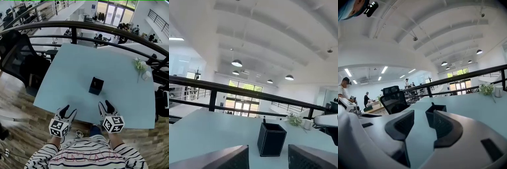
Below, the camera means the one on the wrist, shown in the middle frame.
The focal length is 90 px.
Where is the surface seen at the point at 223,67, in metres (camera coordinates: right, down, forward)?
(-2.386, -1.404, 7.094)

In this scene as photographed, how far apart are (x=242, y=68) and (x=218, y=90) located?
650.8cm

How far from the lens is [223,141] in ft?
1.173

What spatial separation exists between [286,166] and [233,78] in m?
7.239

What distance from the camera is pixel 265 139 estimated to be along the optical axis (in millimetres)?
280

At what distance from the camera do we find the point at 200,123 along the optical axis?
19.02 inches

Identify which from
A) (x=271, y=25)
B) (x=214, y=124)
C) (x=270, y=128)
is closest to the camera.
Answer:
(x=270, y=128)

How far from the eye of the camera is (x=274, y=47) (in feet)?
15.891

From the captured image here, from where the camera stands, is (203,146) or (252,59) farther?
(252,59)

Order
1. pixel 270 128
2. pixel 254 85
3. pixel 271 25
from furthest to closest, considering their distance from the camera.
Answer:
pixel 254 85 → pixel 271 25 → pixel 270 128

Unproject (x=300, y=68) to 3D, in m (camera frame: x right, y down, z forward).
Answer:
(3.409, -1.283, 5.981)

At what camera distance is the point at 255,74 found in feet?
23.800

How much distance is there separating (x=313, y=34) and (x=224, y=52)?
17.456 ft

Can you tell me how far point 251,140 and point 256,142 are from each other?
1.32 inches

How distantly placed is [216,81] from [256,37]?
4.440 metres

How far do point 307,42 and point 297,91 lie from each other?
3575 mm

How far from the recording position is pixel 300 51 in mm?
4467

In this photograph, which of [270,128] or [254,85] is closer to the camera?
[270,128]

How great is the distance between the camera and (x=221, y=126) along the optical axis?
0.509 metres

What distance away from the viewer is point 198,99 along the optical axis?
460.1cm

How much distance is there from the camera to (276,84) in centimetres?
749.6

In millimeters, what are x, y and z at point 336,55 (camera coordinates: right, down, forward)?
(4122, -1786, 3296)

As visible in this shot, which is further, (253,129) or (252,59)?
(252,59)
